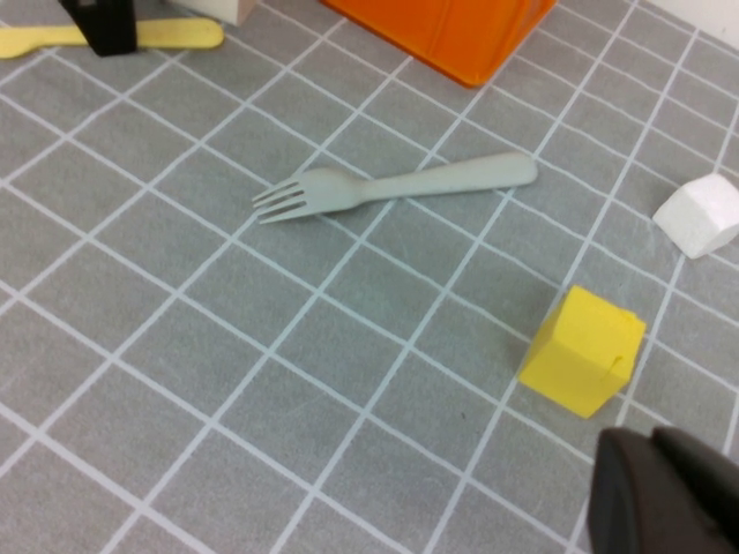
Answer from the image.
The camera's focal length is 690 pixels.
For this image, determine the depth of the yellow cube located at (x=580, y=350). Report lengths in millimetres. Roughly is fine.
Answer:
The yellow cube located at (x=580, y=350) lies at roughly 285 mm from the camera.
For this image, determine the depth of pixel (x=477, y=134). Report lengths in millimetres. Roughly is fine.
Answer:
Pixel (x=477, y=134) lies at roughly 396 mm from the camera.
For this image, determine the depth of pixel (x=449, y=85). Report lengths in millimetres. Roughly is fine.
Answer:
Pixel (x=449, y=85) lies at roughly 414 mm from the camera.
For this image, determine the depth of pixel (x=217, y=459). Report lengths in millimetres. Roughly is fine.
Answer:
Pixel (x=217, y=459) lies at roughly 266 mm from the camera.
